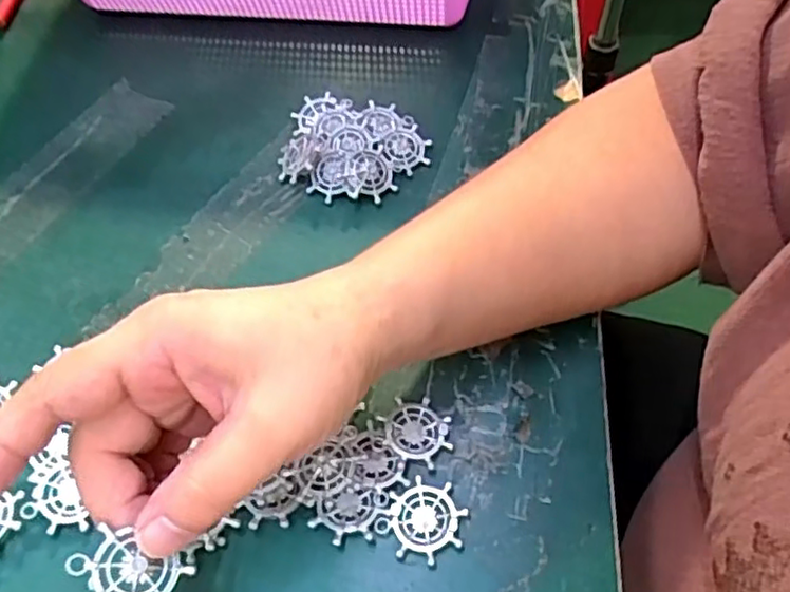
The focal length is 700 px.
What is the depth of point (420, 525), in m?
0.274
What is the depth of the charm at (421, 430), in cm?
29.5
